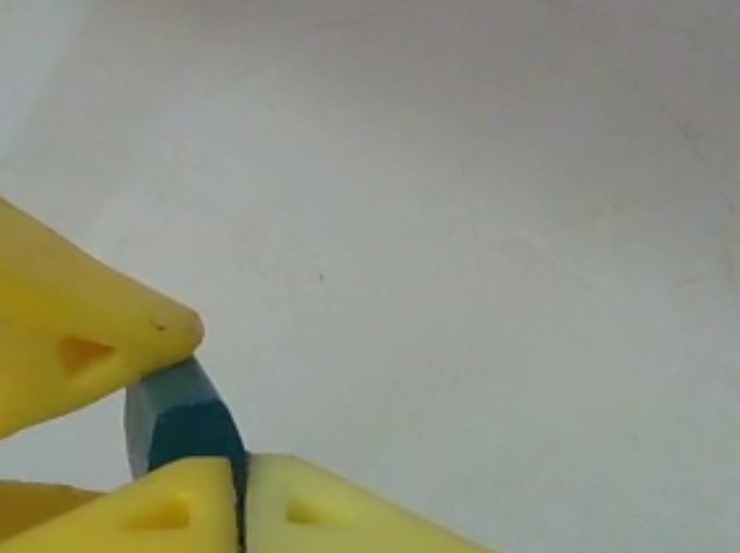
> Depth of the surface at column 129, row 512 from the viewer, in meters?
0.081 m
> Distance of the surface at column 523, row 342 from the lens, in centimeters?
22.1 cm
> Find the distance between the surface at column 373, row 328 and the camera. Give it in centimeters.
25.0 cm
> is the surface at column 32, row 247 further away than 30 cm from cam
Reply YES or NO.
NO
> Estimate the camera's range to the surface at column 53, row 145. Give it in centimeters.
37.4 cm
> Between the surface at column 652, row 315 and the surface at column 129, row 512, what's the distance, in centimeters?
14.2 cm
